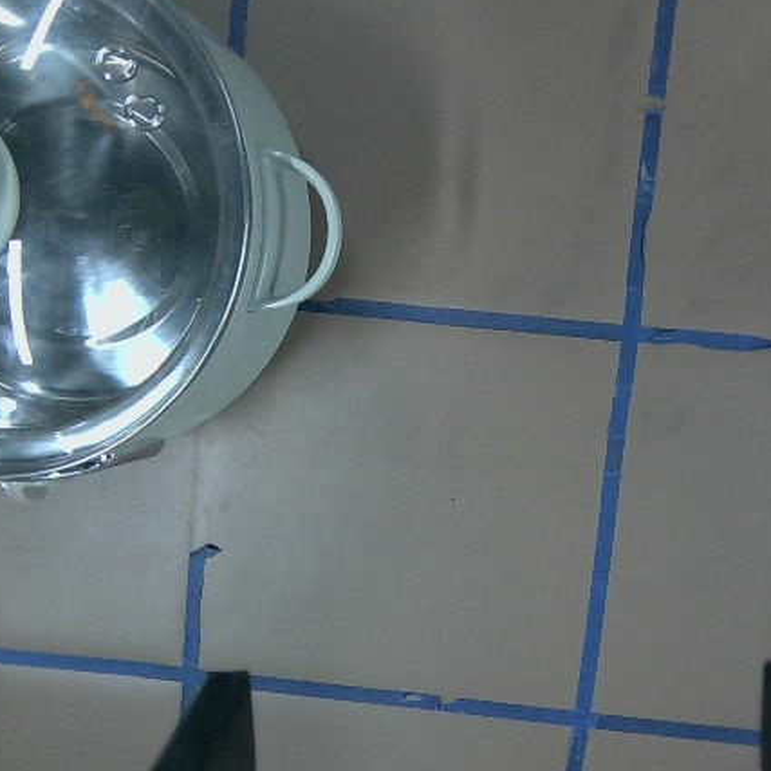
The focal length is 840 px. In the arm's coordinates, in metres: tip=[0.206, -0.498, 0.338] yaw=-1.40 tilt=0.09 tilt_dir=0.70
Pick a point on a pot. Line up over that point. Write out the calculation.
Pot: at (83, 179)
Going straight down, the gripper lands at: (486, 457)
Error right in the picture ~ -0.201 m
Error up in the picture ~ 0.155 m
Picture right, in the arm's axes = (cos(yaw), sin(yaw)) = (cos(-1.40), sin(-1.40)) = (0.170, -0.985)
Picture up, in the arm's axes = (-sin(yaw), cos(yaw)) = (0.985, 0.170)
Move = error right * picture right + error up * picture up = -0.201 * (0.170, -0.985) + 0.155 * (0.985, 0.170) = (0.119, 0.224) m
New position = tip + move = (0.206, -0.498) + (0.119, 0.224) = (0.325, -0.274) m
Distance to move = sqrt(0.119**2 + 0.224**2) = 0.254 m
Already lined up (within 0.02 m)? 0.254 >= 0.02, so no
